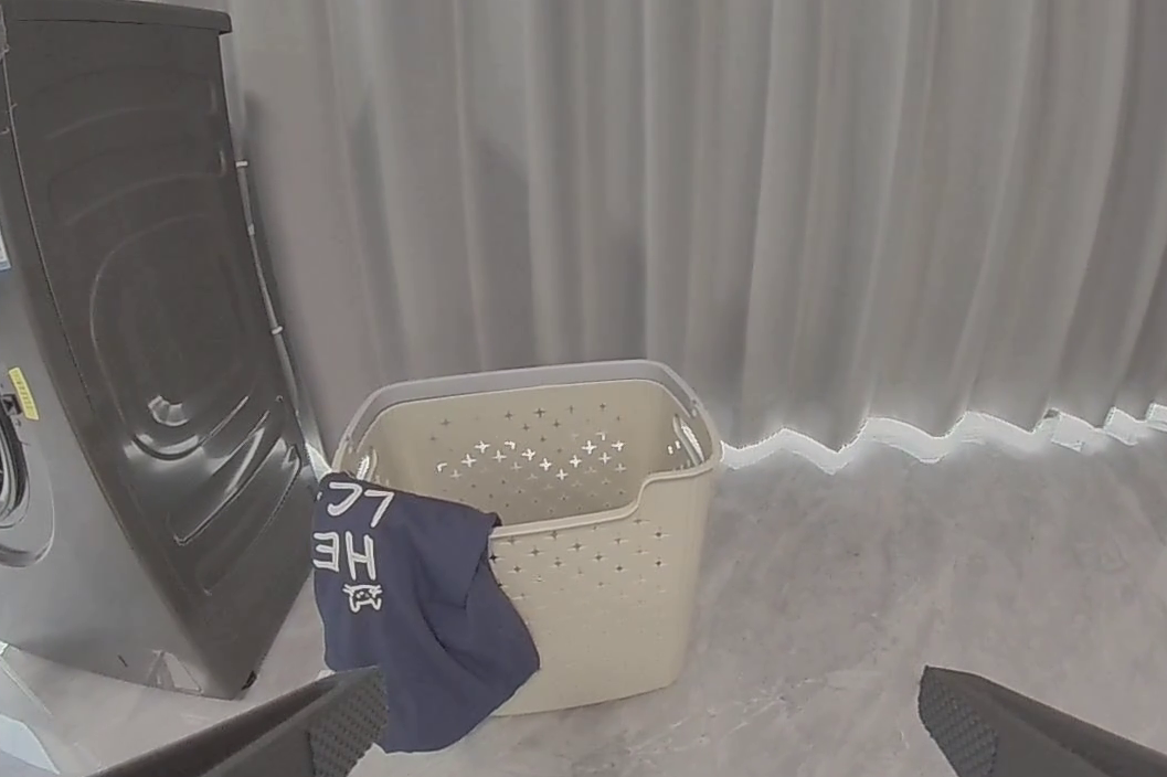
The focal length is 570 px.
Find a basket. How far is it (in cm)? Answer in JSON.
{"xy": [596, 460], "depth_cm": 76.6}
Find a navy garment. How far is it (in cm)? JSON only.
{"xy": [412, 602], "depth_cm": 44.9}
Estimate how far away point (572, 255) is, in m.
0.940
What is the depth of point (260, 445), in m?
0.724
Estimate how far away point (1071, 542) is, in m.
0.867
